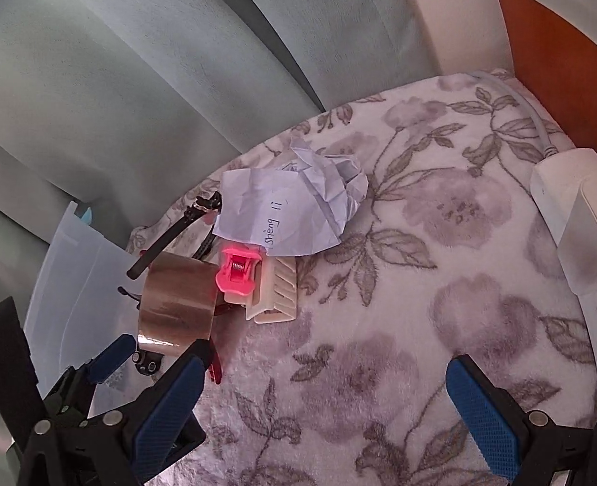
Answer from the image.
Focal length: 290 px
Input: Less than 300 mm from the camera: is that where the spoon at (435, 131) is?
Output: not in view
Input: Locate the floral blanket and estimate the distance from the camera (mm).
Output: (412, 267), 169 mm
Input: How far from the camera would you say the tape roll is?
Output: 192 mm
